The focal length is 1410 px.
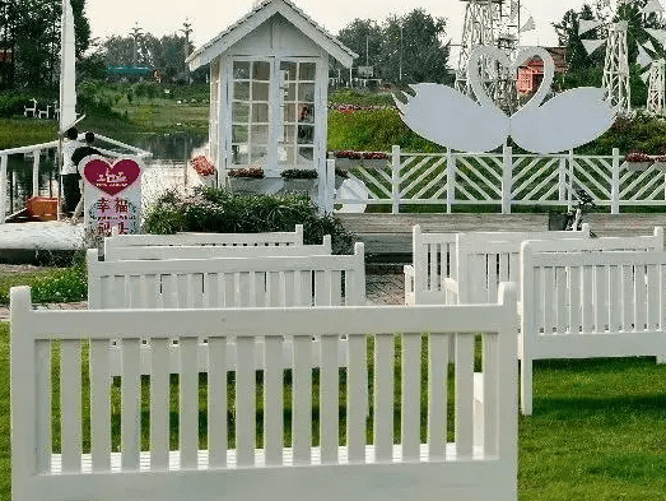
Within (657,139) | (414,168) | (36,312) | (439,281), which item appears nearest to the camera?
(36,312)

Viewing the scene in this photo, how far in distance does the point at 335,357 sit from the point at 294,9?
13.0 m

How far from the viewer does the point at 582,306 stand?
24.3 ft

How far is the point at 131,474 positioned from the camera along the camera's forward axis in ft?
13.9

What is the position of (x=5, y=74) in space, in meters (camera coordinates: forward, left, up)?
(68.09, 15.67, 8.44)

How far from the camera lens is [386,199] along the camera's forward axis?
835 inches

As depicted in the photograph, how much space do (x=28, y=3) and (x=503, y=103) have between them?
42771mm

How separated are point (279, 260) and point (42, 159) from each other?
1970 inches

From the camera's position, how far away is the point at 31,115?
6408cm

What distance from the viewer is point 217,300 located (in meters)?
7.45

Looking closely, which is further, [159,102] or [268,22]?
[159,102]

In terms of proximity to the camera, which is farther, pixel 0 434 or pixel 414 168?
pixel 414 168

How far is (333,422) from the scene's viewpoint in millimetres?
4318

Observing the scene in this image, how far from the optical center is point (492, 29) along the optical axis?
110 ft

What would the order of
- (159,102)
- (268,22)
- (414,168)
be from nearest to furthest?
1. (268,22)
2. (414,168)
3. (159,102)

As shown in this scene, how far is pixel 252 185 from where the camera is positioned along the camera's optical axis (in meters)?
17.0

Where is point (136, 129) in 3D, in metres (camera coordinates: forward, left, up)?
(67.73, 9.37, 5.80)

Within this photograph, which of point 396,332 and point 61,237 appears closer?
point 396,332

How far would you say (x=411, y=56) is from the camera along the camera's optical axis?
246 ft

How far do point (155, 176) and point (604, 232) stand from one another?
15.6 metres

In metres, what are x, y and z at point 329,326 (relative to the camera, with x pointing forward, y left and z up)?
(4.27, 0.01, -0.23)

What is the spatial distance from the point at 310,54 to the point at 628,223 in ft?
18.4

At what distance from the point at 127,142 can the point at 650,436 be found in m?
56.3
